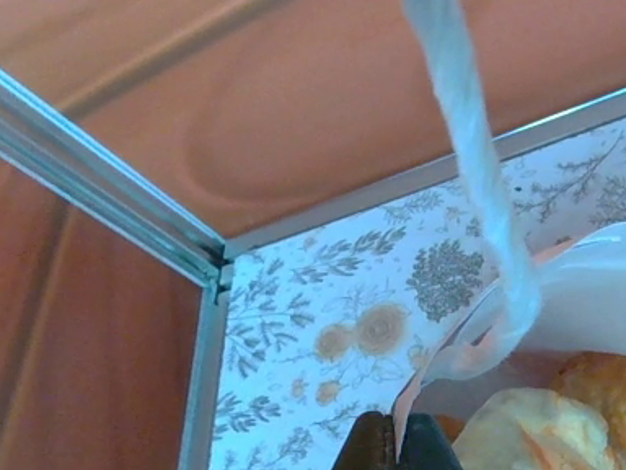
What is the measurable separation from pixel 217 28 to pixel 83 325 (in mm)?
254

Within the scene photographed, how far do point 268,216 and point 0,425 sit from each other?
0.911 feet

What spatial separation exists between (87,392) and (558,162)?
393 millimetres

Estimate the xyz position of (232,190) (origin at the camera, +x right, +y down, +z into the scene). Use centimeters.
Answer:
(-7.2, -4.1, 58.8)

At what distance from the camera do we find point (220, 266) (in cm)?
63.6

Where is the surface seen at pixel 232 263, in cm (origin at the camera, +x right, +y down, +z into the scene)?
(-7.6, 2.7, 61.9)

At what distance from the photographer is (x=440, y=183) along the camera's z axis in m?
0.501

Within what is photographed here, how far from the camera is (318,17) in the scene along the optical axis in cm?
43.4

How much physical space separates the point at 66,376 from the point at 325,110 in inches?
11.06

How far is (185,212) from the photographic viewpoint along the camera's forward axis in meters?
0.614

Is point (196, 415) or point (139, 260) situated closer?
point (196, 415)

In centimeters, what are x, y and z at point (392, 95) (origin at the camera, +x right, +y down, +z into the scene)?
(6.1, -10.8, 48.7)

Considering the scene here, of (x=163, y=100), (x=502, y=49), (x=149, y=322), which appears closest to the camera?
(x=502, y=49)

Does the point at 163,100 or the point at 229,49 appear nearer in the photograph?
the point at 229,49

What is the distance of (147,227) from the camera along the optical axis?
594 mm

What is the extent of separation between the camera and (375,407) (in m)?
0.428

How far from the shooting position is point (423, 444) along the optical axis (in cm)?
7.8

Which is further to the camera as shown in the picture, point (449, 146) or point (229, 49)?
point (449, 146)

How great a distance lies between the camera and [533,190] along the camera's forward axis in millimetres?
441

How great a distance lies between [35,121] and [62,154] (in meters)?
0.033

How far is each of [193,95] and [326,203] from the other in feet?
0.486

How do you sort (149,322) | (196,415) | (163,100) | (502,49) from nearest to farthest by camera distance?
(502,49) < (163,100) < (196,415) < (149,322)

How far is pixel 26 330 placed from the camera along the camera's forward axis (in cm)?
48.3
